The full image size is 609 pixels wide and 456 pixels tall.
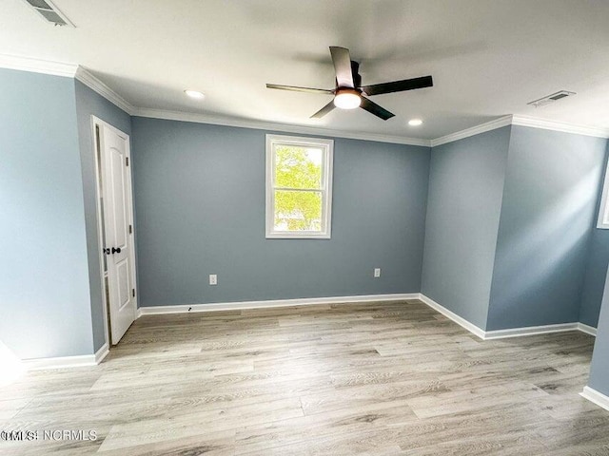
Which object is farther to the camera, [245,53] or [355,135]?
[355,135]

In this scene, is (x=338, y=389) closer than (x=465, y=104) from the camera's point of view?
Yes

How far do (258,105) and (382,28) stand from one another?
59.1 inches

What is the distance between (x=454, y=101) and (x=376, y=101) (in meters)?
0.69

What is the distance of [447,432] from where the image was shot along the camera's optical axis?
5.16 ft

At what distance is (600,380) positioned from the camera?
185 cm

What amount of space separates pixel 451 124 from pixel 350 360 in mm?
2821

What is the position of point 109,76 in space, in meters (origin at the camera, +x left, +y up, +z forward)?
(1.58, 1.23, 2.00)

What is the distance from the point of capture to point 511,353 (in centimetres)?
247

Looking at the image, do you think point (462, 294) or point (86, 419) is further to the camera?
point (462, 294)

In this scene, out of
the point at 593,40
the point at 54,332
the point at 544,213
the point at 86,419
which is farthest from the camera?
the point at 544,213

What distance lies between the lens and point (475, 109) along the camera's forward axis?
2.38 m

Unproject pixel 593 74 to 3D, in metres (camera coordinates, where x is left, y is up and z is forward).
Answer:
(-1.96, 1.04, 1.66)

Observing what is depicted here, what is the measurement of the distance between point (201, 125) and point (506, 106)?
3187 millimetres

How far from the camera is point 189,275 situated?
311cm

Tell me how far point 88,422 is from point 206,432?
773 millimetres

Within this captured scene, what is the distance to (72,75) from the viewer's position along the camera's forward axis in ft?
6.00

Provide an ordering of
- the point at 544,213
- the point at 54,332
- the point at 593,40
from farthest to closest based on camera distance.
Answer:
the point at 544,213
the point at 54,332
the point at 593,40

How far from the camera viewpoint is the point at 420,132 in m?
3.25

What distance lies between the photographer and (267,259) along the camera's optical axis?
332 centimetres

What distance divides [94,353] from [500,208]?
4119 millimetres

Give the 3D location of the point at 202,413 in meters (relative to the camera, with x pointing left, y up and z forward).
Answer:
(0.70, -1.26, 1.67)

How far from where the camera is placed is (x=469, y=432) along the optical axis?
158cm
